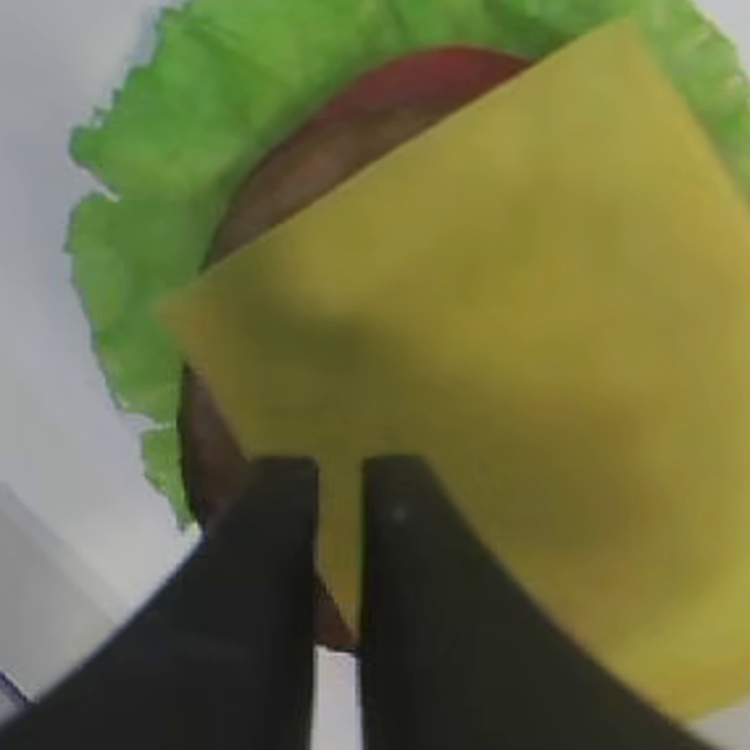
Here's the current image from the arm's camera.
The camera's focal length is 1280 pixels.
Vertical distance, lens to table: 8.9in
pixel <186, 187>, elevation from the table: 0.8in
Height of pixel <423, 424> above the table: 1.7in
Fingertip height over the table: 4.6in
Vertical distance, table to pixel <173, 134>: 0.9in
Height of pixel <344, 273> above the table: 1.8in
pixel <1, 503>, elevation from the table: 0.0in
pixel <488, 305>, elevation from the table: 1.7in
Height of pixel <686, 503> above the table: 1.6in
